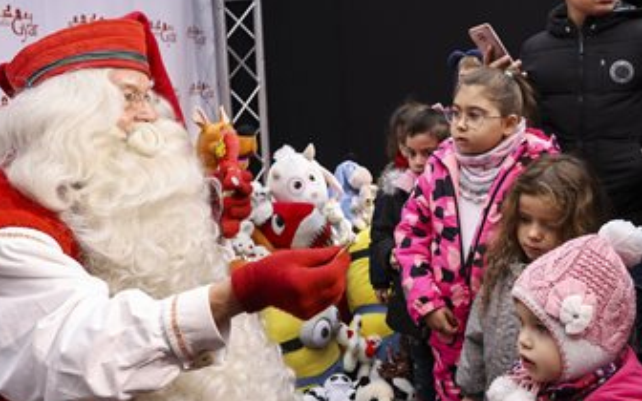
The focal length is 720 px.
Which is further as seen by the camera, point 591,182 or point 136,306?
point 591,182

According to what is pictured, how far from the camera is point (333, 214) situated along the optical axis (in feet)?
12.8

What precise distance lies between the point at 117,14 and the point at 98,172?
9.54 feet

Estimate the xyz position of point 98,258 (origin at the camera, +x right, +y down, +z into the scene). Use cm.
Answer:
(-51, 13, 171)

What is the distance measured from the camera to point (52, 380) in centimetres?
138

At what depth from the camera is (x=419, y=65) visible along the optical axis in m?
5.85

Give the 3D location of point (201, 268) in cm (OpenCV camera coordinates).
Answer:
(-31, 18, 191)

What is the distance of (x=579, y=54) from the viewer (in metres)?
2.77

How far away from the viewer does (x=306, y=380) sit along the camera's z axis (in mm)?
3488

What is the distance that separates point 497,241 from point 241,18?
3.60 m

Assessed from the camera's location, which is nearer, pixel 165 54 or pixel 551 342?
pixel 551 342

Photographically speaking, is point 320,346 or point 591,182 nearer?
point 591,182

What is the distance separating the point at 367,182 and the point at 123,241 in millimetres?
2908

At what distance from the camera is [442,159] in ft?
8.45

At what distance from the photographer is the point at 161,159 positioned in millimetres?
1900

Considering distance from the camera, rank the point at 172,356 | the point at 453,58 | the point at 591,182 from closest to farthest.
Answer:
the point at 172,356 < the point at 591,182 < the point at 453,58

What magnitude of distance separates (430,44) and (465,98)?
348 cm

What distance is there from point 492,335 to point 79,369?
1.26m

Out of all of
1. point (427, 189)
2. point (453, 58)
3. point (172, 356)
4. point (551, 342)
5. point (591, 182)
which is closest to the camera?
point (172, 356)

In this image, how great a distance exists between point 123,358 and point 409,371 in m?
2.16

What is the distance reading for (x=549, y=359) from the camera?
1645mm

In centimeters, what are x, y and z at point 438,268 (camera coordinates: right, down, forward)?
(41, 24, 247)

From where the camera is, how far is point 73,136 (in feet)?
5.74
